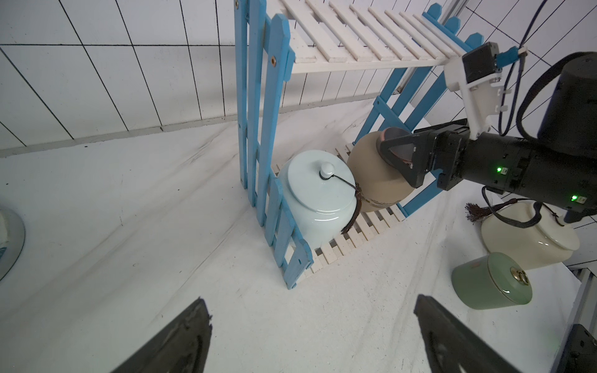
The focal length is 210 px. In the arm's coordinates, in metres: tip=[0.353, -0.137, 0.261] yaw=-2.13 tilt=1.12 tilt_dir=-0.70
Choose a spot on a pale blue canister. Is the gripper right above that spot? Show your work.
Pale blue canister: pixel (318, 200)
Where the gripper would land: (258, 334)
Gap right in the image ≈ 0.045 m
Gap up in the image ≈ 0.125 m
Image right, in the arm's axes = (cos(yaw), sin(yaw)) = (cos(-2.13), sin(-2.13)) = (-0.531, -0.848)
Image up, in the arm's axes = (-sin(yaw), cos(yaw)) = (0.848, -0.531)
Move = gap right * image right + gap up * image up = 0.045 * (-0.531, -0.848) + 0.125 * (0.848, -0.531) = (0.082, -0.105) m
Goal = tip + move = (0.353, -0.137) + (0.082, -0.105) = (0.435, -0.242) m
Distance to move = sqrt(0.082^2 + (-0.105)^2) = 0.133 m
Lined up (within 0.02 m)? 0.133 >= 0.02, so no
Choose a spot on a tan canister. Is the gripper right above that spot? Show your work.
Tan canister: pixel (372, 183)
Where the gripper would land: (258, 334)
Gap right in the image ≈ 0.142 m
Gap up in the image ≈ 0.183 m
Image right, in the arm's axes = (cos(yaw), sin(yaw)) = (cos(-2.13), sin(-2.13)) = (-0.531, -0.848)
Image up, in the arm's axes = (-sin(yaw), cos(yaw)) = (0.848, -0.531)
Move = gap right * image right + gap up * image up = 0.142 * (-0.531, -0.848) + 0.183 * (0.848, -0.531) = (0.080, -0.218) m
Goal = tip + move = (0.353, -0.137) + (0.080, -0.218) = (0.433, -0.355) m
Distance to move = sqrt(0.080^2 + (-0.218)^2) = 0.232 m
Lined up (within 0.02 m)? 0.232 >= 0.02, so no
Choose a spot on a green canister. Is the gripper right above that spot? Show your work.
Green canister: pixel (484, 283)
Where the gripper would land: (258, 334)
Gap right in the image ≈ 0.366 m
Gap up in the image ≈ 0.069 m
Image right, in the arm's axes = (cos(yaw), sin(yaw)) = (cos(-2.13), sin(-2.13)) = (-0.531, -0.848)
Image up, in the arm's axes = (-sin(yaw), cos(yaw)) = (0.848, -0.531)
Move = gap right * image right + gap up * image up = 0.366 * (-0.531, -0.848) + 0.069 * (0.848, -0.531) = (-0.136, -0.347) m
Goal = tip + move = (0.353, -0.137) + (-0.136, -0.347) = (0.217, -0.484) m
Distance to move = sqrt((-0.136)^2 + (-0.347)^2) = 0.373 m
Lined up (within 0.02 m)? 0.373 >= 0.02, so no
